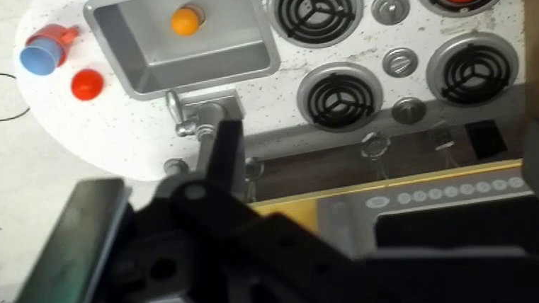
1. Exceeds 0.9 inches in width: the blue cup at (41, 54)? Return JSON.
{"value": true}
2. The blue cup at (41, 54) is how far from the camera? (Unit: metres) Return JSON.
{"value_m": 0.698}
